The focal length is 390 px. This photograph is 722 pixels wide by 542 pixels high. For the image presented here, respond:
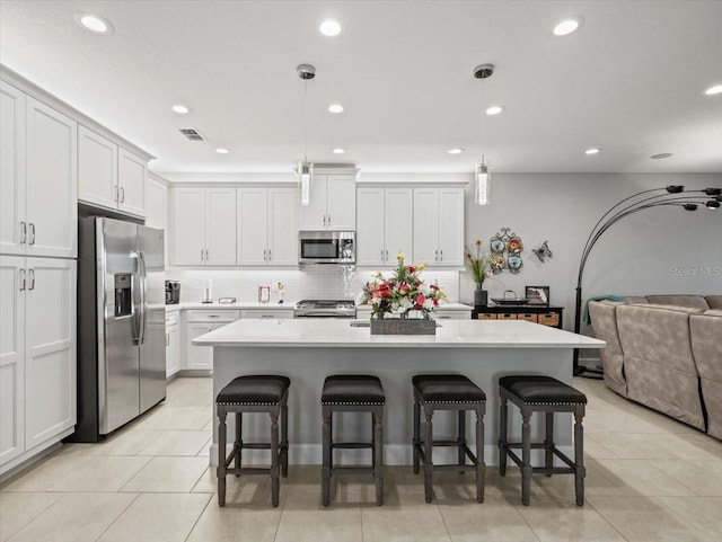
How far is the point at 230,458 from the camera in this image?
7.48 ft

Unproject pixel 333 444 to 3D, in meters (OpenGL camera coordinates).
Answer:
(-0.16, -1.03, -2.33)

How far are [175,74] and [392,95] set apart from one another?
5.24 feet

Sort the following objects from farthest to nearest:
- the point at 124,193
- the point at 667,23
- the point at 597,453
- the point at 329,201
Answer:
the point at 329,201 → the point at 124,193 → the point at 597,453 → the point at 667,23

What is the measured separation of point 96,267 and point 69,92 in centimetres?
139

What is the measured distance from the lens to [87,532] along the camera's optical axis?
2023 mm

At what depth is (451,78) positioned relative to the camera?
2.84 m

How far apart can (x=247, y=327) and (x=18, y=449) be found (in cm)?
157

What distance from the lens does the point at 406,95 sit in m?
3.12

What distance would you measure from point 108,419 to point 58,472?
20.1 inches

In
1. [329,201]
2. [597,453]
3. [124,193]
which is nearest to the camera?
[597,453]

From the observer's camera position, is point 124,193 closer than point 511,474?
No

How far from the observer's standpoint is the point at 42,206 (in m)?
2.69

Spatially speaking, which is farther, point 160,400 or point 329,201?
point 329,201

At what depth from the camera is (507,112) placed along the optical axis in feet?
11.3

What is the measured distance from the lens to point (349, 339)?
2.39 meters

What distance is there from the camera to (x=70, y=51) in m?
2.51

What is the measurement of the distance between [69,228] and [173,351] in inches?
88.4

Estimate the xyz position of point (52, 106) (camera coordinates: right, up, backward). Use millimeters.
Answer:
(-2154, 1150, -2750)

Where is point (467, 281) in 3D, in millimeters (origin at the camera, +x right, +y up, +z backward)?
(1524, -145, -5629)

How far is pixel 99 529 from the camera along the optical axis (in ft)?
6.72

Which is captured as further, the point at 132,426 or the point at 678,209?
the point at 678,209

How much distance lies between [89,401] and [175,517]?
1.45 m
